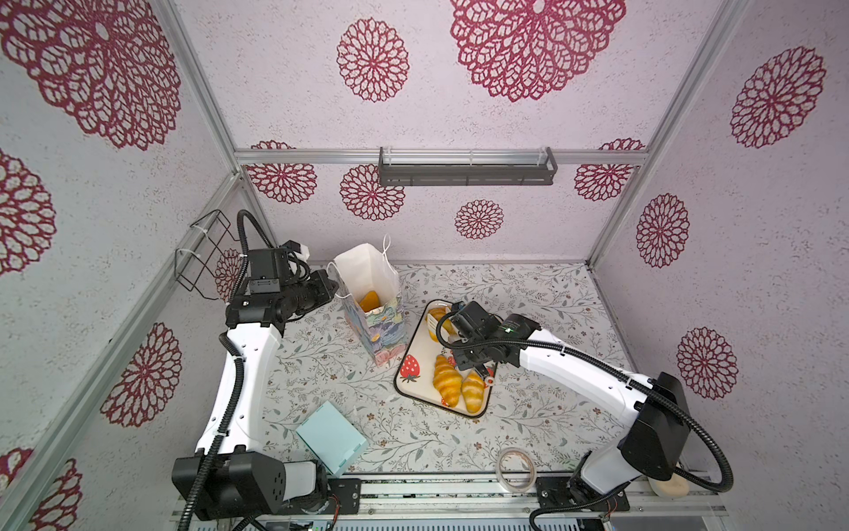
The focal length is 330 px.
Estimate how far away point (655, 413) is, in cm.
42.0
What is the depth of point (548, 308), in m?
1.113
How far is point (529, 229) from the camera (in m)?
1.186
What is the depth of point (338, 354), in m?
0.998
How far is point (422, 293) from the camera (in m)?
1.155
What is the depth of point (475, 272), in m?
1.217
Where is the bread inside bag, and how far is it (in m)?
(371, 300), 1.042 m
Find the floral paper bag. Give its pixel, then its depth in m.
(366, 277), 1.017 m
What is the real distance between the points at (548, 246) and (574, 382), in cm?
84.9
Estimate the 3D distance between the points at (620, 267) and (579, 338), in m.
0.314
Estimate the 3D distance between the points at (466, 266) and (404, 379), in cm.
50.6
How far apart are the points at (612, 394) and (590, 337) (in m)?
0.640
